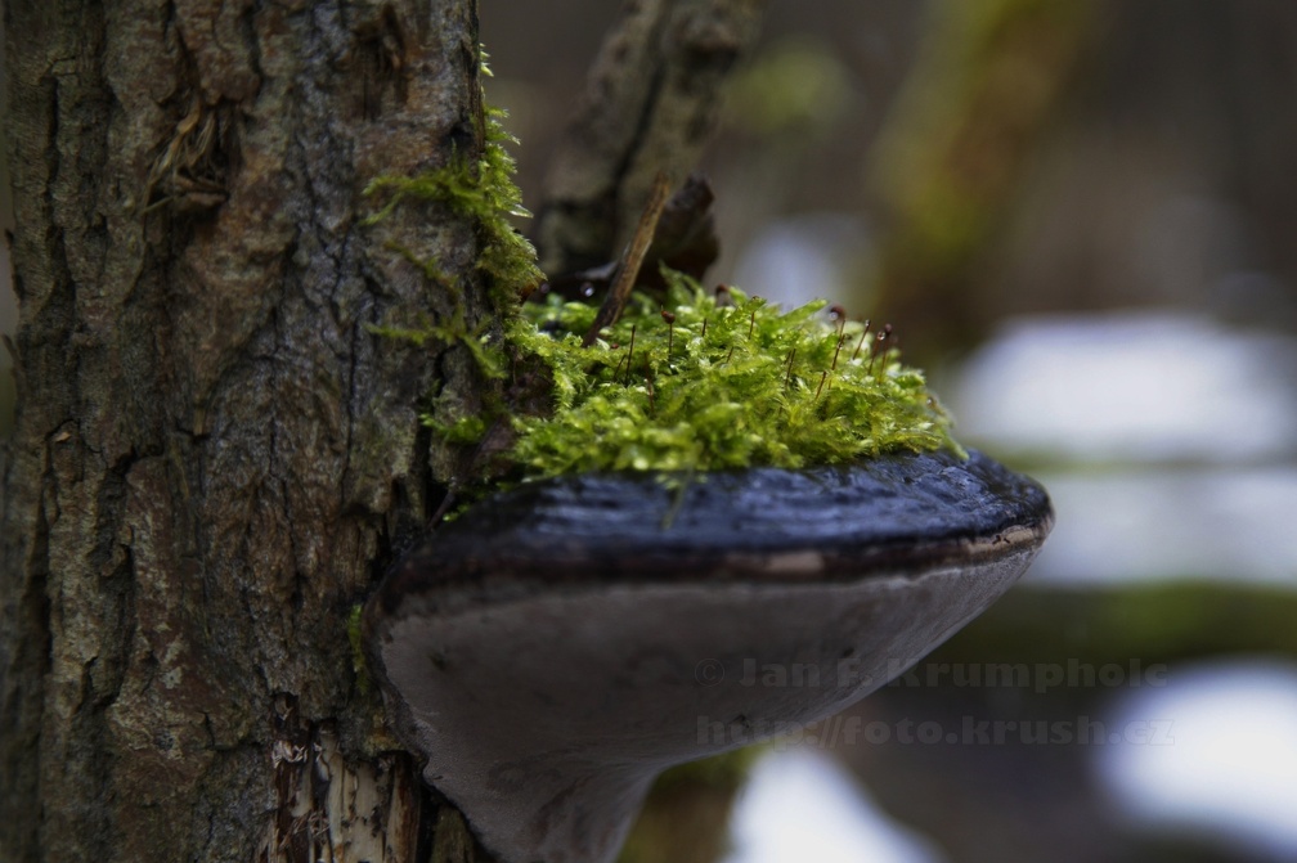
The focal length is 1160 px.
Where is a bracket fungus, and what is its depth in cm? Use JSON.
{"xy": [671, 628], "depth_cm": 13.2}
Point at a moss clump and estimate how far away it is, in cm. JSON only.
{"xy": [716, 389], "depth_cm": 15.9}
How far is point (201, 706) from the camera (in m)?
0.16
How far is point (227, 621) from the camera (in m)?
0.16
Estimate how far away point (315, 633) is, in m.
0.16
